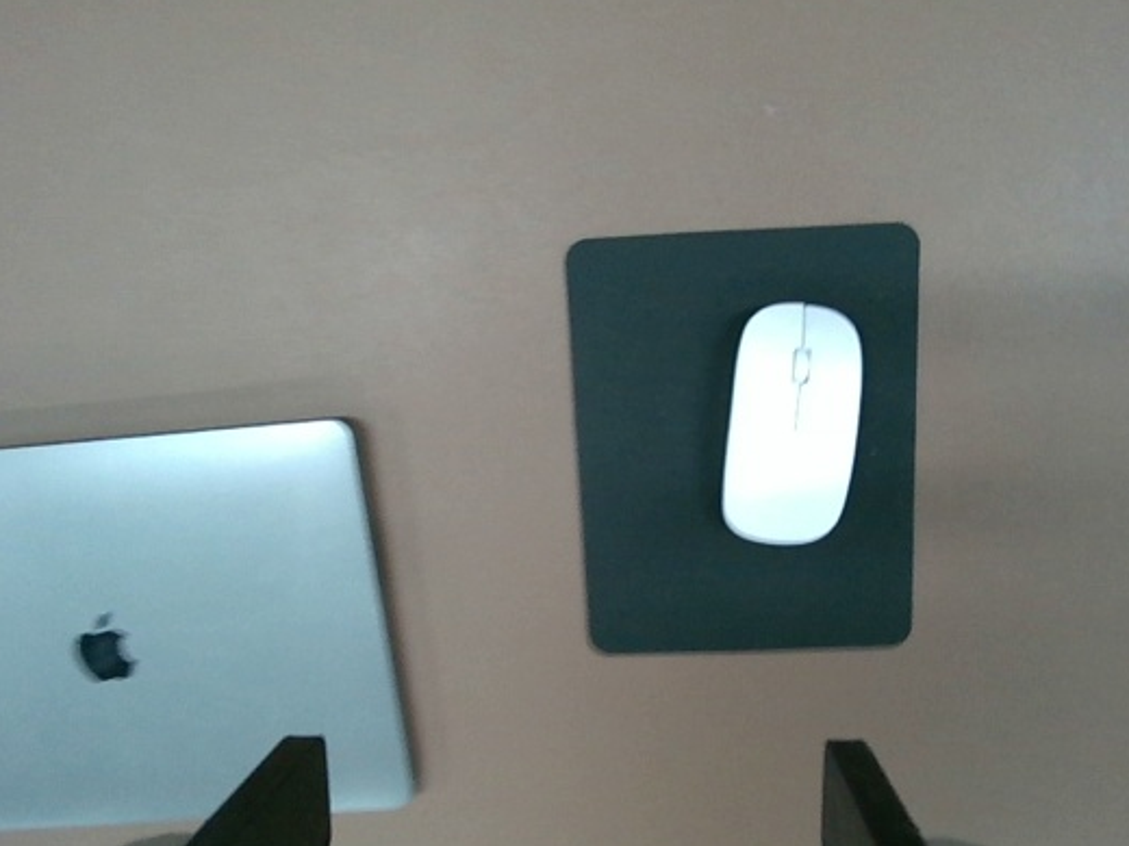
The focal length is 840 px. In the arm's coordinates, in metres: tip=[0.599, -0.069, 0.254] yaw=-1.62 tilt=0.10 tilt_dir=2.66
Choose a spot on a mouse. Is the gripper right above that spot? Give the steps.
Mouse: pixel (797, 378)
Going straight down, the gripper lands at: (628, 498)
Offset right in the picture ≈ 0.078 m
Offset up in the picture ≈ 0.061 m
Picture right, in the arm's axes = (cos(yaw), sin(yaw)) = (cos(-1.62), sin(-1.62)) = (-0.049, -0.999)
Picture up, in the arm's axes = (-sin(yaw), cos(yaw)) = (0.999, -0.049)
Move = offset right × picture right + offset up × picture up = 0.078 × (-0.049, -0.999) + 0.061 × (0.999, -0.049) = (0.057, -0.081) m
Goal = tip + move = (0.599, -0.069) + (0.057, -0.081) = (0.656, -0.150) m
Distance to move = √(0.057² + (-0.081)²) = 0.099 m
Lined up (within 0.02 m)? 0.099 ≥ 0.02, so no
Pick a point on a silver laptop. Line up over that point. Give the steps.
Silver laptop: pixel (155, 606)
Going straight down, the gripper lands at: (628, 498)
Offset right in the picture ≈ -0.245 m
Offset up in the picture ≈ -0.052 m
Picture right, in the arm's axes = (cos(yaw), sin(yaw)) = (cos(-1.62), sin(-1.62)) = (-0.049, -0.999)
Picture up, in the arm's axes = (-sin(yaw), cos(yaw)) = (0.999, -0.049)
Move = offset right × picture right + offset up × picture up = -0.245 × (-0.049, -0.999) + (-0.052) × (0.999, -0.049) = (-0.040, 0.247) m
Goal = tip + move = (0.599, -0.069) + (-0.040, 0.247) = (0.559, 0.178) m
Distance to move = √((-0.040)² + 0.247²) = 0.250 m
Already lined up (within 0.02 m)? 0.250 ≥ 0.02, so no
